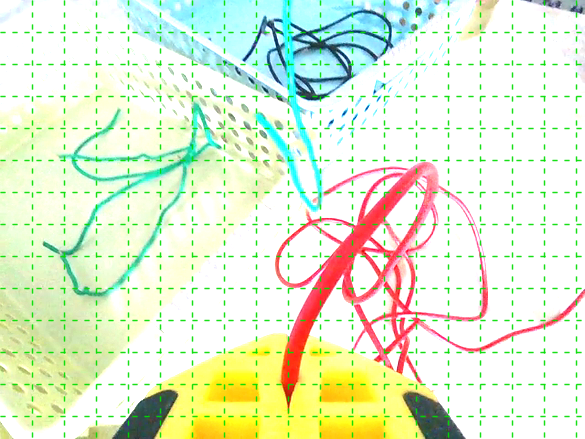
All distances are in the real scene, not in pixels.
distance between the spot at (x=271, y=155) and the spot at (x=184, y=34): 0.118 metres.
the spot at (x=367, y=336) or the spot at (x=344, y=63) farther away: The spot at (x=344, y=63).
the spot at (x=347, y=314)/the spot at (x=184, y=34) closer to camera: The spot at (x=347, y=314).
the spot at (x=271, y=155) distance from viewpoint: 0.268 metres.
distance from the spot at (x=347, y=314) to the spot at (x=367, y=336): 0.019 metres.
